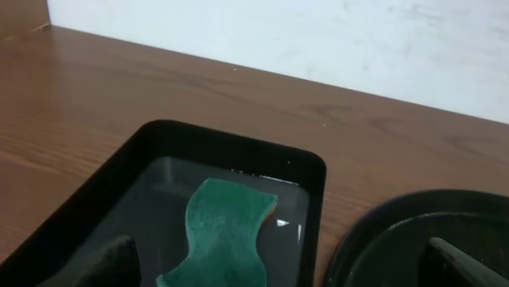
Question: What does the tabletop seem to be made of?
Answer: wood

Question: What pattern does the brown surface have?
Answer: wood grain

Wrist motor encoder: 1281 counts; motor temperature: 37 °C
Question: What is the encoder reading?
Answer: 1281 counts

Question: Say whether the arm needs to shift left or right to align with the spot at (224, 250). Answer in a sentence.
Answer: To line up with the spot at (224, 250), the gripper must shift left.

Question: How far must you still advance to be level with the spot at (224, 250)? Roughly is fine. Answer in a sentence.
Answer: In the gripper's forward direction, the gap from the tips to the spot at (224, 250) measures 12cm.

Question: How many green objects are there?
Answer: one

